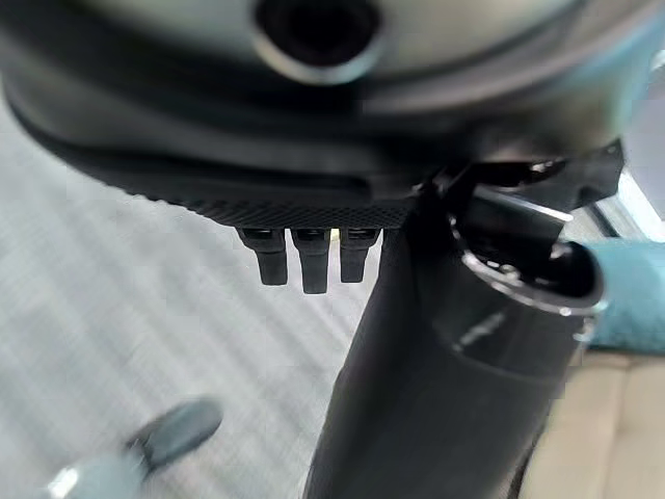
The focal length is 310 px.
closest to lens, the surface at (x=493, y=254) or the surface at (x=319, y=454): the surface at (x=493, y=254)
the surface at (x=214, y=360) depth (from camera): 59.3 centimeters
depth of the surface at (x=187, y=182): 6.9 centimeters
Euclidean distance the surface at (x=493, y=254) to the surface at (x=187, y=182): 6.9 centimeters
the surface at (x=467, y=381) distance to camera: 7.1 centimeters
